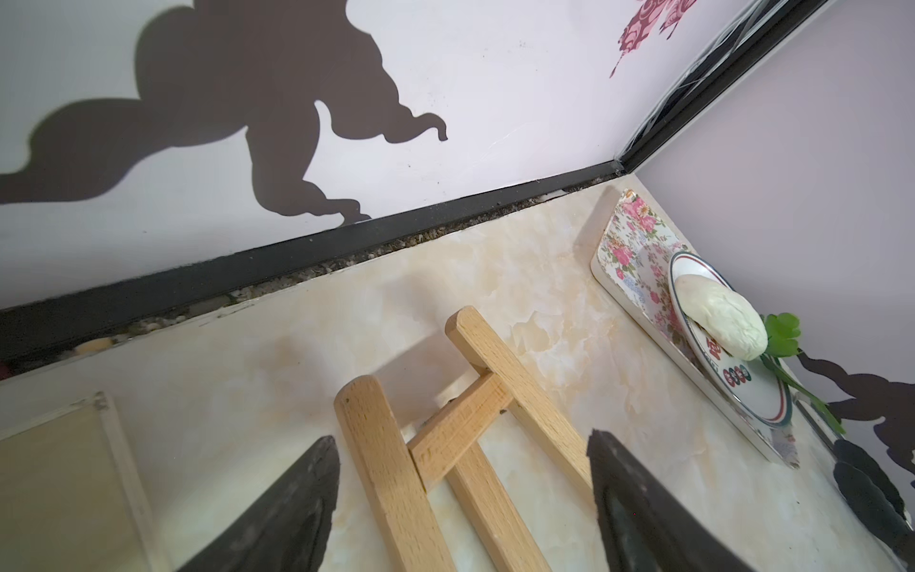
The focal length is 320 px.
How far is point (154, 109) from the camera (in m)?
0.123
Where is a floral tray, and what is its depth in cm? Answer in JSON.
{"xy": [640, 243], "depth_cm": 43.1}
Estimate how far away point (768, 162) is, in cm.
50.7
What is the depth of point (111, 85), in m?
0.110
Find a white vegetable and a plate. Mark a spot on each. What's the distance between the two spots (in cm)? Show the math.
White vegetable: pixel (713, 304), depth ~ 35.3 cm
Plate: pixel (751, 384), depth ~ 38.7 cm
Difference in the image plane ~ 11.9 cm
Depth difference = 38.7 - 35.3 = 3.4 cm
Distance = sqrt(difference in the image plane**2 + depth difference**2) = sqrt(11.9**2 + 3.4**2) = 12.4 cm
